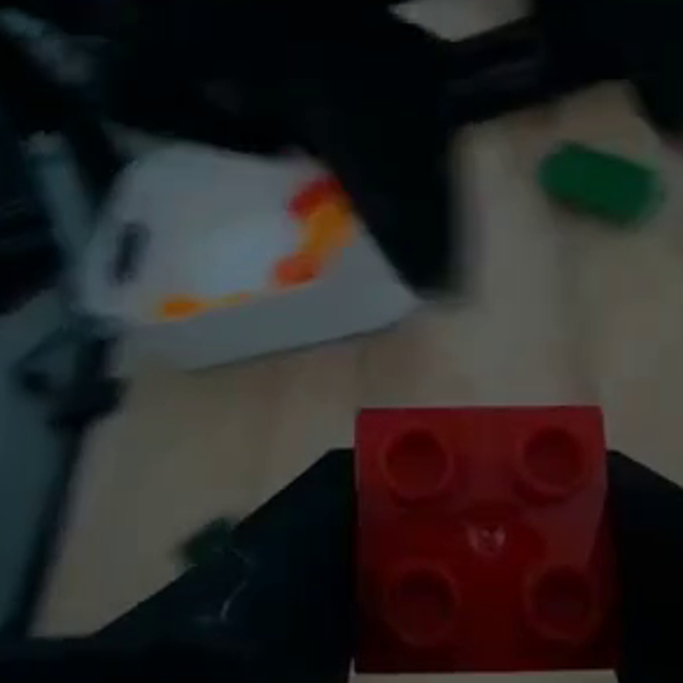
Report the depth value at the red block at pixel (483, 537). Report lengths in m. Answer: approximately 0.088 m
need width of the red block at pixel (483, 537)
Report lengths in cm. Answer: approximately 3.0 cm
